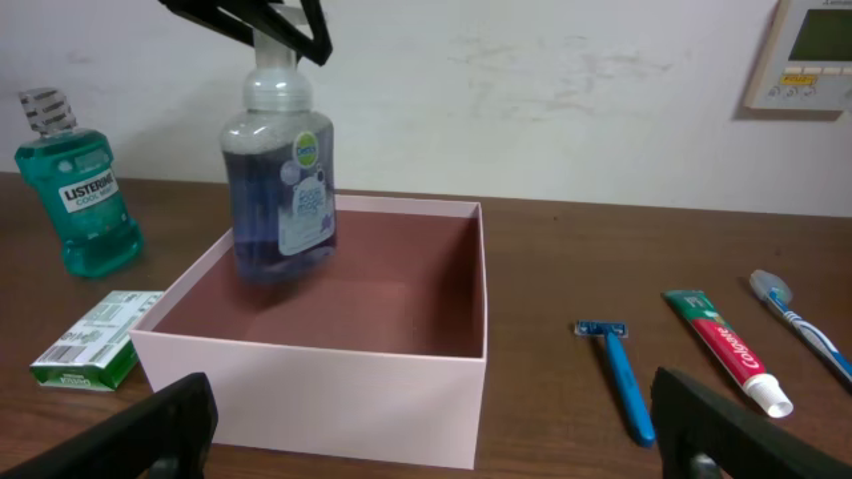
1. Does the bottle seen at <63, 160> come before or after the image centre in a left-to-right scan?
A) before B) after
A) before
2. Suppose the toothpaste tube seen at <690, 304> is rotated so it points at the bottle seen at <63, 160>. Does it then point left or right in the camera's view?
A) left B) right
A) left
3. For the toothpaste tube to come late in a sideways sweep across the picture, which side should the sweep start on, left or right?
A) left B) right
A) left
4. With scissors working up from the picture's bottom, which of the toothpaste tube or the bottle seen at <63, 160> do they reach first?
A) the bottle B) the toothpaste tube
B) the toothpaste tube
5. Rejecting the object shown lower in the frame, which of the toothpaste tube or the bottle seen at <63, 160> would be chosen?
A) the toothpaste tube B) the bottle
B) the bottle
